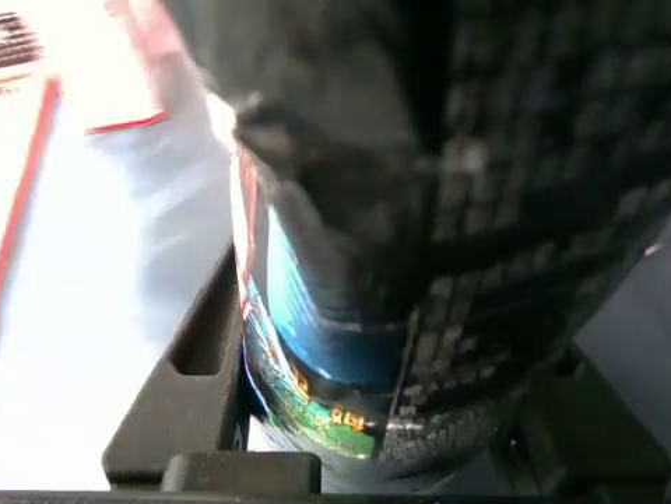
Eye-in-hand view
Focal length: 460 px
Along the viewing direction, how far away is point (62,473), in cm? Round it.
16 cm
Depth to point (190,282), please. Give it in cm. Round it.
21 cm
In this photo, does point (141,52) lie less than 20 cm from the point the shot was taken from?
no
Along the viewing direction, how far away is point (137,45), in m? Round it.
0.26 m
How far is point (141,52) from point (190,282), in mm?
154 mm
